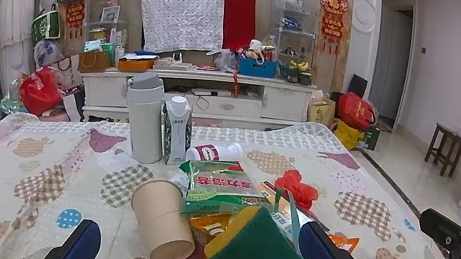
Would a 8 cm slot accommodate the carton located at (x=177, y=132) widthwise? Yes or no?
yes

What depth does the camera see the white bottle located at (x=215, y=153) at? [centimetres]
43.8 cm

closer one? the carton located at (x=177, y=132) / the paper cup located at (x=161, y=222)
the paper cup

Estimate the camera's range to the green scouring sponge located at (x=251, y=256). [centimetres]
18.9 cm

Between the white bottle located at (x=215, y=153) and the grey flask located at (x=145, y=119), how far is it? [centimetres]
14.2 cm

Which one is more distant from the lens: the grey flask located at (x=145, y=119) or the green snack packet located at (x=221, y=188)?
the grey flask

